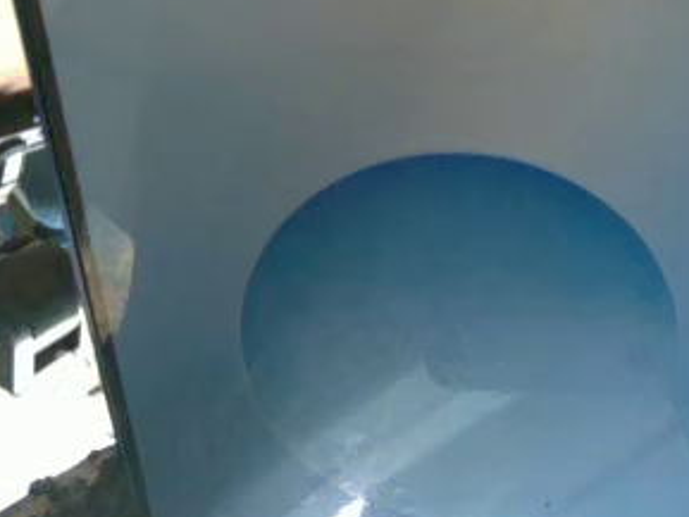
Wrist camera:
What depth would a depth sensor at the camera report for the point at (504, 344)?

7.5 cm.

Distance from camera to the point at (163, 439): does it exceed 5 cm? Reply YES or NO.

YES.

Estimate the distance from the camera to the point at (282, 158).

7.1 cm.

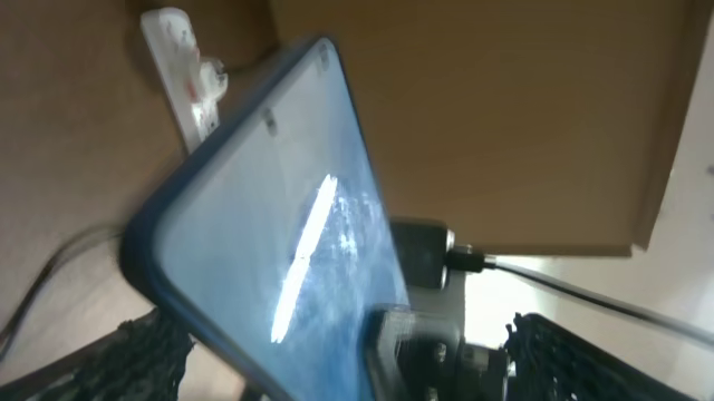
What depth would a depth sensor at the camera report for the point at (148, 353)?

7.7 cm.

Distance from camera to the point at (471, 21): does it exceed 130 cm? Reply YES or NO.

NO.

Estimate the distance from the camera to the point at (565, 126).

76.3 cm.

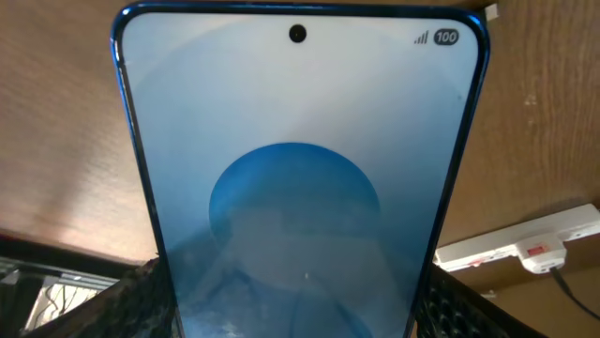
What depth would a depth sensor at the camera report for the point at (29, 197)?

26.9 cm.

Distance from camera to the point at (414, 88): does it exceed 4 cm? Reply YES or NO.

YES.

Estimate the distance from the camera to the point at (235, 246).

8.1 cm.

